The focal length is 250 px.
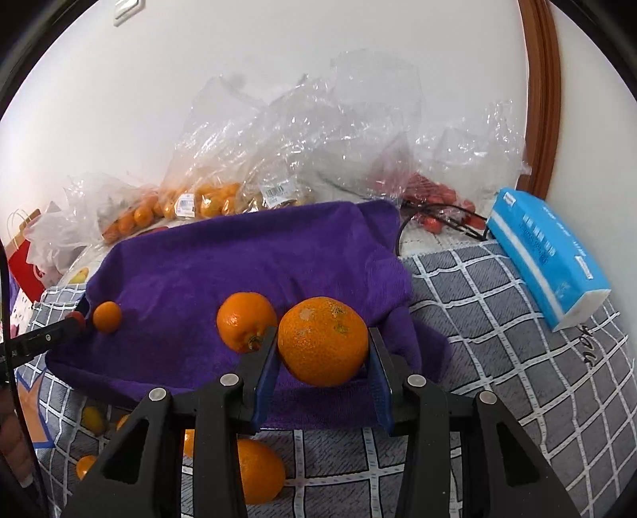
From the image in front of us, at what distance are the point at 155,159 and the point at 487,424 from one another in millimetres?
571

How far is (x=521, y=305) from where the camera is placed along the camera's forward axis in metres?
0.162

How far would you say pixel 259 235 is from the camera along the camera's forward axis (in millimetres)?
270

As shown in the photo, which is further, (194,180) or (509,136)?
(194,180)

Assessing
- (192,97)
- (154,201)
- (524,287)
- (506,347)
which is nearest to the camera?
(506,347)

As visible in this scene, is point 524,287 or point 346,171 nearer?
point 524,287

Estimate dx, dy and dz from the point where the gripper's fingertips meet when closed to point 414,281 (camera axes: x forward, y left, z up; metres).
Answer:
(0.082, -0.081, 0.028)

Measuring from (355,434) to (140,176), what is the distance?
0.577 metres

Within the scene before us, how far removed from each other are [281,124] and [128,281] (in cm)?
29.1

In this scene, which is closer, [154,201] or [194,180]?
[194,180]

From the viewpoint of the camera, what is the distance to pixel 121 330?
0.182 meters

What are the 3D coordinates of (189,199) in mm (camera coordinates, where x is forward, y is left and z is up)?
(335, 212, 114)

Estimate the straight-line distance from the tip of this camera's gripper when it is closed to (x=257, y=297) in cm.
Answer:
5.8

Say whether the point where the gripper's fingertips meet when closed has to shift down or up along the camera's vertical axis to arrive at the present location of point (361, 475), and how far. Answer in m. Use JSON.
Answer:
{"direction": "down", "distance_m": 0.077}

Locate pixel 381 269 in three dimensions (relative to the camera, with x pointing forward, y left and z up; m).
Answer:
(0.172, -0.041, 0.001)

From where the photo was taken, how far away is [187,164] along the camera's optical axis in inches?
12.88

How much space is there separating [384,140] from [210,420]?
0.269 meters

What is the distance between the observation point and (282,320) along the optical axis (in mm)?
109

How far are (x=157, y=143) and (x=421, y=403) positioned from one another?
1.781 ft

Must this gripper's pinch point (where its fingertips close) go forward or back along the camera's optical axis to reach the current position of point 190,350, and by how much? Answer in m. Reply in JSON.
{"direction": "forward", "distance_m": 0.039}

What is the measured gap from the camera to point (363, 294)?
19.1 centimetres

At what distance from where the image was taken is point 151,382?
0.145 metres

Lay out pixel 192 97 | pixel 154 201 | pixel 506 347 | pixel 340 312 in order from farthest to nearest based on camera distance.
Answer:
1. pixel 154 201
2. pixel 192 97
3. pixel 506 347
4. pixel 340 312

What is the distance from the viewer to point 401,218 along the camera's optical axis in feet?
0.897

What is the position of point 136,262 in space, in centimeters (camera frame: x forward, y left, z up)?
(25.3, 24.5, 1.3)

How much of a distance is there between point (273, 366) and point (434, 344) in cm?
11.4

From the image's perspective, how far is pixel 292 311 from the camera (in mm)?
107
